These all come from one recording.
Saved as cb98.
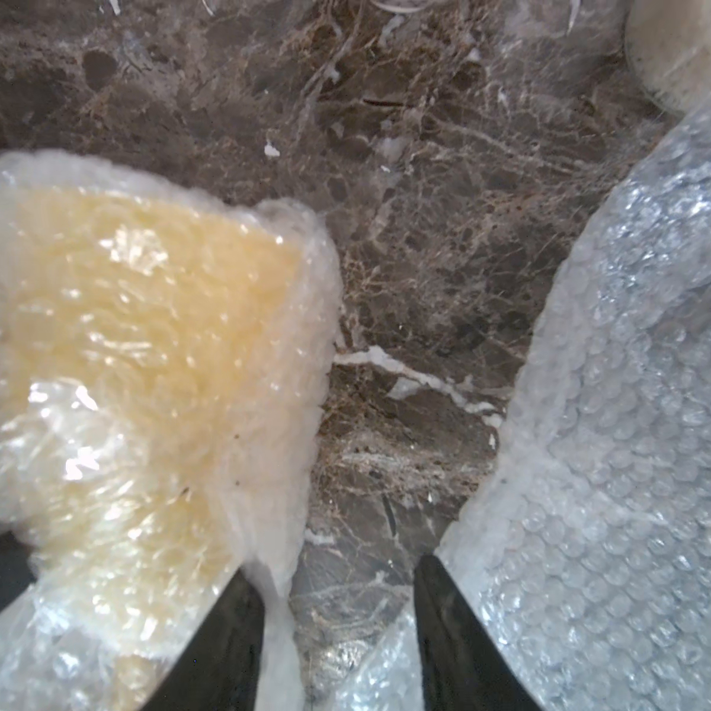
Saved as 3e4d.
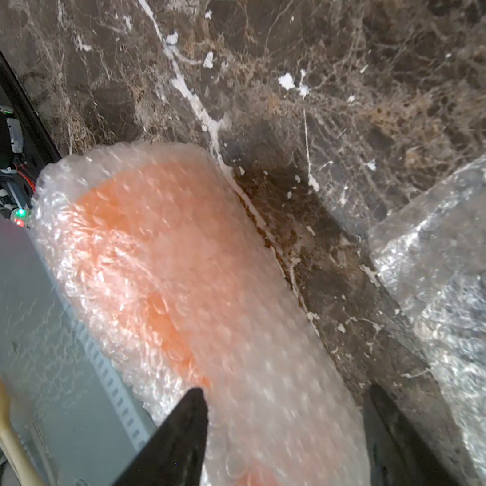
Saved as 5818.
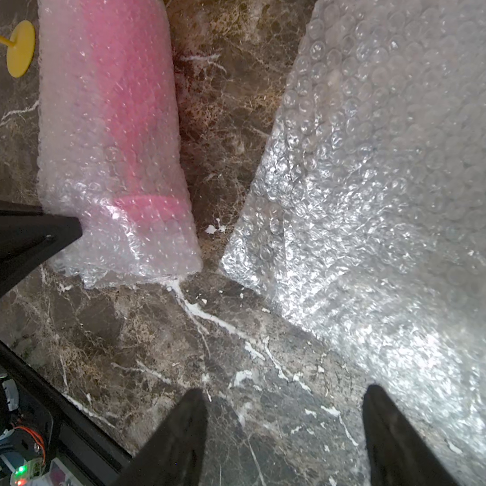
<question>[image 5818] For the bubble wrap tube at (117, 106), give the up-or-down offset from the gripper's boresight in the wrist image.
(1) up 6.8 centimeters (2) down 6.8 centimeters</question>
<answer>1</answer>
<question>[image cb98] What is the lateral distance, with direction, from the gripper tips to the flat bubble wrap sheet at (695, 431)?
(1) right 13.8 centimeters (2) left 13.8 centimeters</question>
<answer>1</answer>
